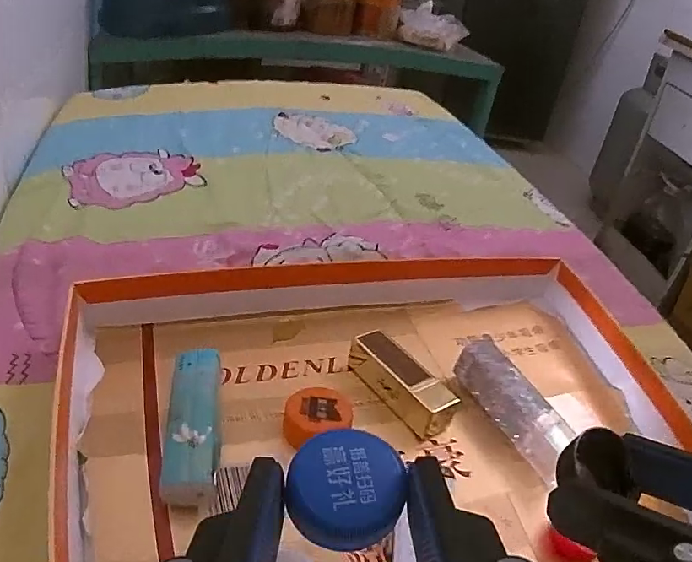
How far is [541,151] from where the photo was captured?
226.2cm

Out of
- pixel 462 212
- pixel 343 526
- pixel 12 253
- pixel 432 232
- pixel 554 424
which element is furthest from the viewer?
pixel 462 212

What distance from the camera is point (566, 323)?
1.045 feet

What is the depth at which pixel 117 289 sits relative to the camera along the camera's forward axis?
9.61 inches

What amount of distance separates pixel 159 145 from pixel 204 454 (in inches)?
13.88

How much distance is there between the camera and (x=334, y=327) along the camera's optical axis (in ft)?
0.93

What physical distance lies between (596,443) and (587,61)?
241.6 cm

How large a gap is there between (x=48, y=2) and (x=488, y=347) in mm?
593

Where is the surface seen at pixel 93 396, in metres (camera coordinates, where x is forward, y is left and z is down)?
(0.217, 0.118, 0.051)

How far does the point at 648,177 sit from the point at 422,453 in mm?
1514

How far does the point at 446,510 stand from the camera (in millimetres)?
92

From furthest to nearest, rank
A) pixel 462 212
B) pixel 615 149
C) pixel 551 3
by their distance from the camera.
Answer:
pixel 551 3, pixel 615 149, pixel 462 212

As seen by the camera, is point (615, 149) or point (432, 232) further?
point (615, 149)

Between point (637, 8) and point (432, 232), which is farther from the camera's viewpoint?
point (637, 8)

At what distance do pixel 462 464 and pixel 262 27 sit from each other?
922 millimetres

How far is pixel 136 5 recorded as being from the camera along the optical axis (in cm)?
77.6

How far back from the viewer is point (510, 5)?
5.878 ft

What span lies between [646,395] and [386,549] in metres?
0.18

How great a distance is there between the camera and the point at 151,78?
932 millimetres

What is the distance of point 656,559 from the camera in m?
0.10

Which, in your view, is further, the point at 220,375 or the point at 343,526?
the point at 220,375

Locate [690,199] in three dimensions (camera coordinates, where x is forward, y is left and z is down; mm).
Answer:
(1282, -1016, -269)

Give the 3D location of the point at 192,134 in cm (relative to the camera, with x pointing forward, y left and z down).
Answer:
(48.2, 14.9, -14.6)
